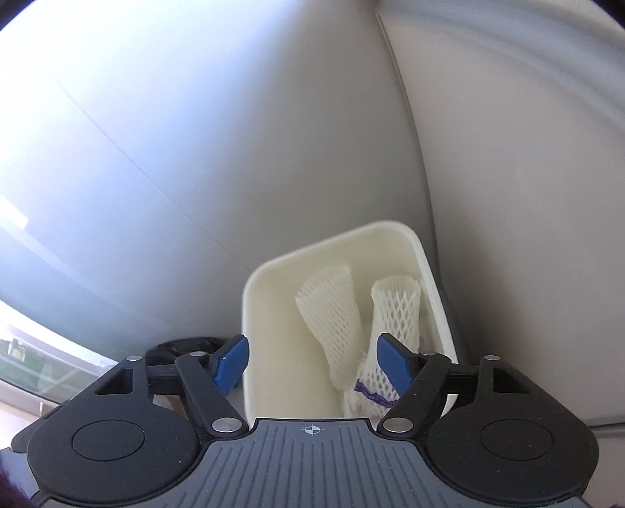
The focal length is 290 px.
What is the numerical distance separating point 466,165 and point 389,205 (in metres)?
0.23

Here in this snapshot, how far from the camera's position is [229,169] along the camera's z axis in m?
0.36

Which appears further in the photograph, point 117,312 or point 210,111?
point 117,312

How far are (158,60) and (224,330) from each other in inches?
24.20

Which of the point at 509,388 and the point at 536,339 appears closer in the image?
the point at 509,388

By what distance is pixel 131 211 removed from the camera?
1.236ft

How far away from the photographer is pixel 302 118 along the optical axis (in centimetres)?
32.2

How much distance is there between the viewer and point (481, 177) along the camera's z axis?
0.21m

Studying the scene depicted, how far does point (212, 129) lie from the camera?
1.022 ft

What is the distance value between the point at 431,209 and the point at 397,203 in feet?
0.24

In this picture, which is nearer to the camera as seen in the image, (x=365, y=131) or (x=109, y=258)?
(x=365, y=131)

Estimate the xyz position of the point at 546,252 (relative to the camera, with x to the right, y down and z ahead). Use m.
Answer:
(0.155, -0.012, 0.151)

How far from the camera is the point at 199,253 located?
1.556 ft

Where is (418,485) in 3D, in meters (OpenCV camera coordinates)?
(0.019, 0.039, 0.040)

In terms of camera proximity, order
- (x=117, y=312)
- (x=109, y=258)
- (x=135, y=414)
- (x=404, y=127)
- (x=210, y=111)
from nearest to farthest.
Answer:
(x=135, y=414) < (x=210, y=111) < (x=404, y=127) < (x=109, y=258) < (x=117, y=312)

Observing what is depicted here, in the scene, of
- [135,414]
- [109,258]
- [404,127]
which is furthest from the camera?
[109,258]

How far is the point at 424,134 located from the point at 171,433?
1.229 ft

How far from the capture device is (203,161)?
34.5 cm

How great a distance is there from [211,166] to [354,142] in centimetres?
19.4

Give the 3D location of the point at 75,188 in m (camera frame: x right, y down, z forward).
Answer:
(-0.362, -0.125, 0.313)

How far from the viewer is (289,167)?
37.6cm

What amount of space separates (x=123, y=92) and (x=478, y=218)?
0.43 meters

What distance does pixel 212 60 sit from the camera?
0.792 ft
